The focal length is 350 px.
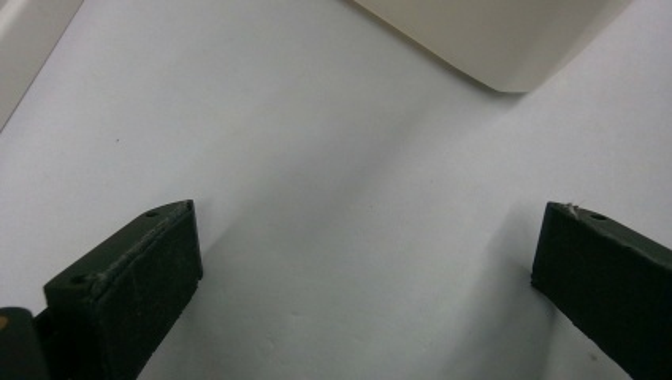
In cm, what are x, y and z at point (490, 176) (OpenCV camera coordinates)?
(5.1, -0.5, 11.3)

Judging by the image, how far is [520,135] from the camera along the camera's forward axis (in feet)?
0.392

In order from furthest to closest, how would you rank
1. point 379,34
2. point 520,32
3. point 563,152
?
point 379,34 > point 563,152 > point 520,32

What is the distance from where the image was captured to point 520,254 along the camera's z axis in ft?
0.334

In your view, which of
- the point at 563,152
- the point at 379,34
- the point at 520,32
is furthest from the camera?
the point at 379,34

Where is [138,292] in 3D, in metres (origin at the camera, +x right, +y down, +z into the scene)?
(-0.036, 0.018, 0.062)

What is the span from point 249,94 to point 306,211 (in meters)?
0.051

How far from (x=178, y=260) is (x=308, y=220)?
0.040 meters

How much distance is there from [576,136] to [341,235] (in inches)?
3.54

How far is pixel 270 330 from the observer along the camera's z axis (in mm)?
92

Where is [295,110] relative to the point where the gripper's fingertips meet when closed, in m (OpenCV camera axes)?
(-0.024, -0.036, 0.009)

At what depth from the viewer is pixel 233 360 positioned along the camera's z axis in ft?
0.293

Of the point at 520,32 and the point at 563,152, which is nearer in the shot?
the point at 520,32

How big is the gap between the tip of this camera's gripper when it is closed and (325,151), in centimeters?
2.5

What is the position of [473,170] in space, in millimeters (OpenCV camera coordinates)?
(45, -7, 114)

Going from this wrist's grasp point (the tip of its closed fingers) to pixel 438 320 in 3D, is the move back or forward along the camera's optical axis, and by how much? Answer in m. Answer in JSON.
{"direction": "back", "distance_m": 0.020}

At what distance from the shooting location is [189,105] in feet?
0.404

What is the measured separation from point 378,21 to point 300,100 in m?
0.051

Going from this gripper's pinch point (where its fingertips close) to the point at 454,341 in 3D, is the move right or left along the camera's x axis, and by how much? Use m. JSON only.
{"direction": "right", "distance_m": 0.022}

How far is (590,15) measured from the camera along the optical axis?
8.8cm

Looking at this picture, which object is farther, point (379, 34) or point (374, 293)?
point (379, 34)

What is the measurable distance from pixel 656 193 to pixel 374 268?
0.315ft

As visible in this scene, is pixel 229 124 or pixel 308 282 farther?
pixel 229 124

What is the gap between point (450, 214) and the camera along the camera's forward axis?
0.107m

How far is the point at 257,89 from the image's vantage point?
0.415 feet

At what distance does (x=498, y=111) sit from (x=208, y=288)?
0.113m

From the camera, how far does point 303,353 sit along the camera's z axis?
0.295ft
